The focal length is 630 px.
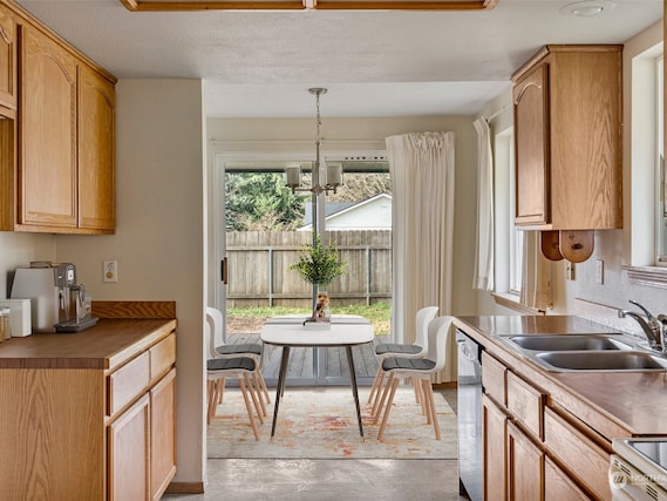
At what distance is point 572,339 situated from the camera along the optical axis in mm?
2657

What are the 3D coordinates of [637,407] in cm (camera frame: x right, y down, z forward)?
(77, 40, 160)

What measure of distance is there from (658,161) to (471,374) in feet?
4.15

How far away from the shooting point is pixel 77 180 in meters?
2.83

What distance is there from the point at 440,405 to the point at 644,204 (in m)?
2.72

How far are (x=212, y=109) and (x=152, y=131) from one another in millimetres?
1905

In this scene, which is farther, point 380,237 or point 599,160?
point 380,237

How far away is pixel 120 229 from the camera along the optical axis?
10.9 ft

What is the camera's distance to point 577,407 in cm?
174

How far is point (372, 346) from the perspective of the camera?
5.82 m

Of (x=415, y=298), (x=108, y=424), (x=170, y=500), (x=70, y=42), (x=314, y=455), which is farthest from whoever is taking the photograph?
(x=415, y=298)

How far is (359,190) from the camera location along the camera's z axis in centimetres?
566

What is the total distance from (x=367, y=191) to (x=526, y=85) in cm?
268

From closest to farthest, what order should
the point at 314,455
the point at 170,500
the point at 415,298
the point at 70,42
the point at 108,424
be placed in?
1. the point at 108,424
2. the point at 70,42
3. the point at 170,500
4. the point at 314,455
5. the point at 415,298

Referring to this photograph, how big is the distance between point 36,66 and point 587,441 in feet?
7.68

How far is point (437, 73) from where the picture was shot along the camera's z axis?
3230 mm

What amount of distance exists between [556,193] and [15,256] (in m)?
2.49

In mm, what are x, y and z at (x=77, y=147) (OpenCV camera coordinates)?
(-1166, -471, 2835)

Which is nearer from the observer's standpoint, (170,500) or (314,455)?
(170,500)

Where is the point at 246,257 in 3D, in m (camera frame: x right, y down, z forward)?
(-0.78, 0.06, 5.61)

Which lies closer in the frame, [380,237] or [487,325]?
[487,325]

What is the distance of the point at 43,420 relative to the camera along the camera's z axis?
86.0 inches

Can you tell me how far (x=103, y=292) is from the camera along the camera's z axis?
10.8ft
